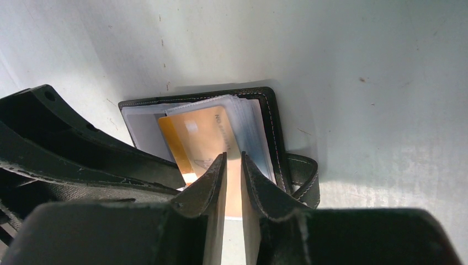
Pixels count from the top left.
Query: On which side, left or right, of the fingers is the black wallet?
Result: Right, I think.
